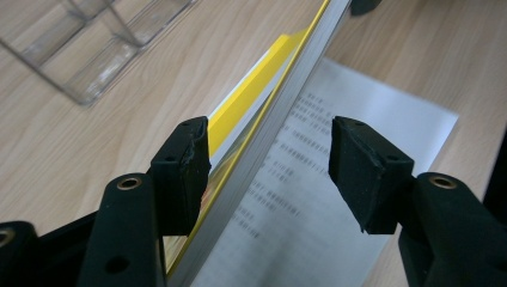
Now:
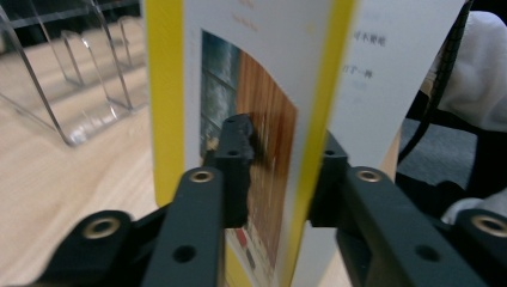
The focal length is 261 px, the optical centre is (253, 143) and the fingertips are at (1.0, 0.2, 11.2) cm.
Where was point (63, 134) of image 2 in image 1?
[73, 96]
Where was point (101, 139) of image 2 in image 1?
[115, 90]
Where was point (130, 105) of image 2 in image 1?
[137, 41]
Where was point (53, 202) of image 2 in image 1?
[81, 176]
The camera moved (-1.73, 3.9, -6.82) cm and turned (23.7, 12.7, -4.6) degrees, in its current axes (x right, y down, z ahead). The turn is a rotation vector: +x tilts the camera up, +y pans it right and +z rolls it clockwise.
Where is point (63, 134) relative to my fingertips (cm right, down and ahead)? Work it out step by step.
In image 1: (73, 96)
Lens distortion: small
With the camera's turn undone = (73, 96) rotated by (-23.7, -12.7, 4.6) degrees = (-29, 187)
Shift in x = -29 - 63 = -92 px
Pixels from centre = -29 - 253 = -282 px
Depth = (focal length * move right - pixels from centre * move ahead) / shift = (261 * (-1.73) - (-282) * (-6.82)) / (-92) = (-451.53 - 1923.24) / (-92) = -2374.77 / (-92) = 25.8 cm
Right of the camera: about -19.0 cm
Down from the camera: about -0.9 cm
From the fingertips = (right, down, depth) - fingertips = (-19.0, -0.9, 25.8) - (1.0, 0.2, 11.2) = (-20.0, -1.1, 14.6) cm
Between the fingers? no
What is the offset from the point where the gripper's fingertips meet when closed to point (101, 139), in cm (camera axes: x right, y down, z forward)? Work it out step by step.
In image 1: (115, 90)
Lens distortion: small
With the camera's turn undone = (115, 90) rotated by (-23.7, -12.7, 4.6) degrees = (32, 185)
Shift in x = 32 - 101 = -69 px
Pixels from centre = 32 - 253 = -221 px
Depth = (focal length * move right - pixels from centre * move ahead) / shift = (261 * (-1.73) - (-221) * (-6.82)) / (-69) = (-451.53 - 1507.22) / (-69) = -1958.75 / (-69) = 28.4 cm
Right of the camera: about -16.8 cm
Down from the camera: about -0.5 cm
From the fingertips = (right, down, depth) - fingertips = (-16.8, -0.5, 28.4) - (1.0, 0.2, 11.2) = (-17.8, -0.7, 17.2) cm
Between the fingers? no
